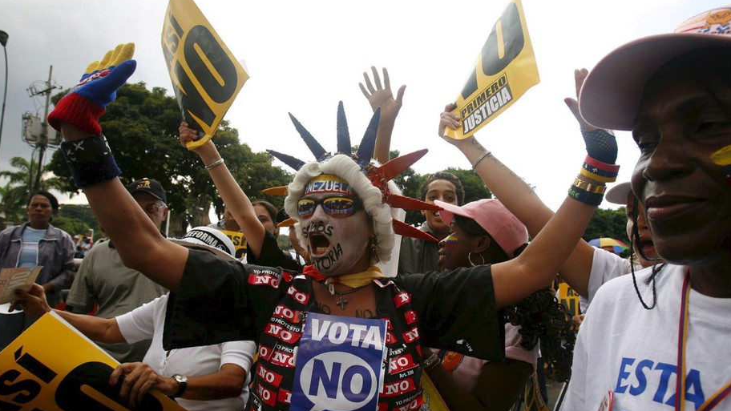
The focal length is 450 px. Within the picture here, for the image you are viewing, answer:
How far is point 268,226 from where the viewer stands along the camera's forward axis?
4.61 meters

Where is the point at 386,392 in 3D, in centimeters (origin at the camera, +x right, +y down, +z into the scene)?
(8, 68, 165)

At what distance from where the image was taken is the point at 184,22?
2.59 m

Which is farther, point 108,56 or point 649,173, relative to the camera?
point 108,56

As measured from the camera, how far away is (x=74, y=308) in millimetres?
3816

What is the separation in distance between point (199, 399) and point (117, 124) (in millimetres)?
23324

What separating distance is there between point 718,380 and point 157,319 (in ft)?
8.53

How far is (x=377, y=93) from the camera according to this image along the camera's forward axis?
301 centimetres

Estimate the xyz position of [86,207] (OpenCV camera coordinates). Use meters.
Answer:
(-48.05, 0.25, 77.93)

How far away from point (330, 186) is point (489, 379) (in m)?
1.17

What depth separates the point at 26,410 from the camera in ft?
5.88

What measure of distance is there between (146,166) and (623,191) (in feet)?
78.8

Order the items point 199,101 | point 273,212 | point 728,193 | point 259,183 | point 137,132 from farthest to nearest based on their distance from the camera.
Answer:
1. point 259,183
2. point 137,132
3. point 273,212
4. point 199,101
5. point 728,193

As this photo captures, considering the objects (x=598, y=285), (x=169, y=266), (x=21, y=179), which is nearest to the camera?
(x=169, y=266)

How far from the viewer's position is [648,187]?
1.03 meters

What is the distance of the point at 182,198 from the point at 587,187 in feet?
85.6

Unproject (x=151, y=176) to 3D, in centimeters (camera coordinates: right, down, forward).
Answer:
(-1135, -154, 2401)

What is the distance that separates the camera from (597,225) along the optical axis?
3313 centimetres

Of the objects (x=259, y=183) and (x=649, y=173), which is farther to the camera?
(x=259, y=183)

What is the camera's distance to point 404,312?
1.82 m

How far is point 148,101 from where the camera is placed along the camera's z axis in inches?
931

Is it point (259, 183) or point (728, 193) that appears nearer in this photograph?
point (728, 193)

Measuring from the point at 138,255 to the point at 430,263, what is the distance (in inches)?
89.3
